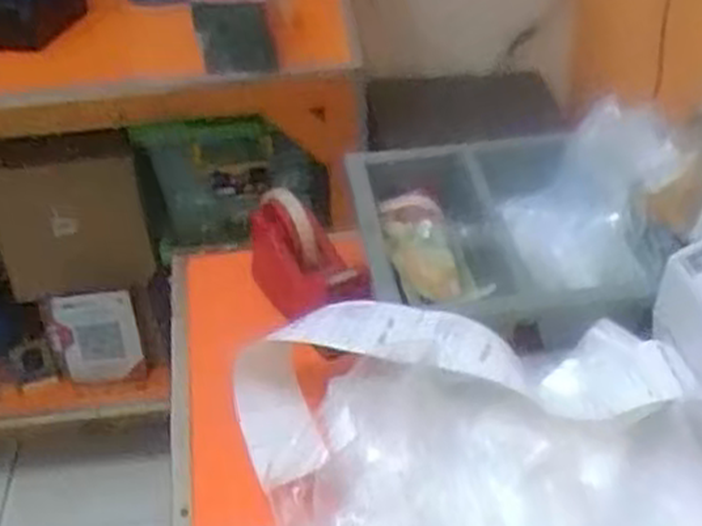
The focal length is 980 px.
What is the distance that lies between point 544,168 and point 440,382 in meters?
0.294

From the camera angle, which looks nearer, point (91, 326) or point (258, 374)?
point (258, 374)

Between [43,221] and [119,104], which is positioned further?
[43,221]

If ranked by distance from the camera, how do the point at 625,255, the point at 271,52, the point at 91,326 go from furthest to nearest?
the point at 91,326
the point at 271,52
the point at 625,255

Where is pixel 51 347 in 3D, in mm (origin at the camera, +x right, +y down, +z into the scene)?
(-469, 132, 1530)

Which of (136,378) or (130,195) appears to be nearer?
(130,195)

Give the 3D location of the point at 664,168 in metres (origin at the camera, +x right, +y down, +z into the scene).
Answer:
(0.284, -0.086, 0.887)

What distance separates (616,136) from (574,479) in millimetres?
327

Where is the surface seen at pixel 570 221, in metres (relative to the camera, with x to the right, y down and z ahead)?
(0.185, -0.035, 0.827)

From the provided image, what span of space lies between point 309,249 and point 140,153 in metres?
0.537

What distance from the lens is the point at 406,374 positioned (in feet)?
2.421

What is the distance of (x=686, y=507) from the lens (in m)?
0.668

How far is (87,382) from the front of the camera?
1.555m

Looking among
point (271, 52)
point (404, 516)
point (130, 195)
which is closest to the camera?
point (404, 516)

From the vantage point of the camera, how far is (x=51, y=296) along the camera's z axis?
1478 millimetres

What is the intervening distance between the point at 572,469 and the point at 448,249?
243mm

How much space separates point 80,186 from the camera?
53.54 inches

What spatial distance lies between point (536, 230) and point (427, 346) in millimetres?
186

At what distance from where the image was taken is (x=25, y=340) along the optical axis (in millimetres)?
1518

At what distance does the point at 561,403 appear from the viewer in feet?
2.421

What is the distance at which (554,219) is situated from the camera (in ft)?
2.763

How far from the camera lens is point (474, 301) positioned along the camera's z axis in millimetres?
801

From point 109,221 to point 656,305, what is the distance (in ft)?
2.821
